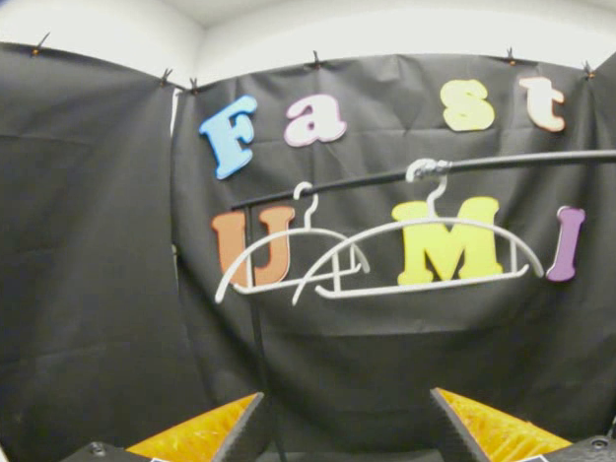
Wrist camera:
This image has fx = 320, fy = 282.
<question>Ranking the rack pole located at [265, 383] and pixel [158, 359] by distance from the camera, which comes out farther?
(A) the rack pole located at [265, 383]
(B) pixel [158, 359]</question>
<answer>(B) pixel [158, 359]</answer>
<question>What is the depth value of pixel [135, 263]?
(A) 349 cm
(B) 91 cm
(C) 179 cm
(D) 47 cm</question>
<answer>(B) 91 cm</answer>
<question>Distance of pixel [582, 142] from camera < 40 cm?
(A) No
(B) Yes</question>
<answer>(A) No</answer>
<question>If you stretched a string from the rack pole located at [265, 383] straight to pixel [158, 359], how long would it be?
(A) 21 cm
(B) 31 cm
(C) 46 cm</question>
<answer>(C) 46 cm</answer>
